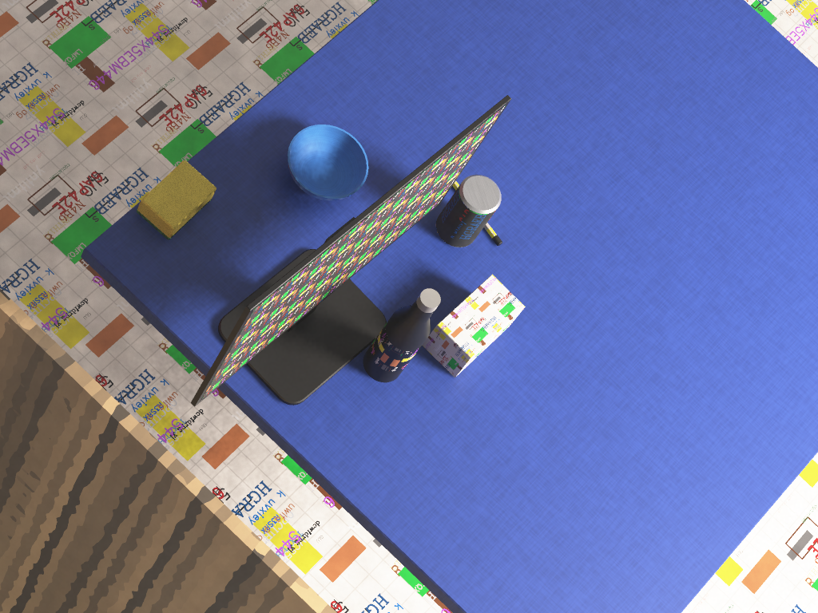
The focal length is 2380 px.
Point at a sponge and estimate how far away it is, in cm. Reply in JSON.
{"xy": [176, 199], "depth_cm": 348.3}
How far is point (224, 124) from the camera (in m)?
4.696
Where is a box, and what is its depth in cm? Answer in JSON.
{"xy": [473, 326], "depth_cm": 350.3}
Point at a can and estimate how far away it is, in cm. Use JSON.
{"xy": [468, 211], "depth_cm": 354.0}
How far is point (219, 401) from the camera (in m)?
4.439
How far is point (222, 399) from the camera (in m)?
4.443
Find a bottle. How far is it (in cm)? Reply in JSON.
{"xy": [401, 338], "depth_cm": 337.9}
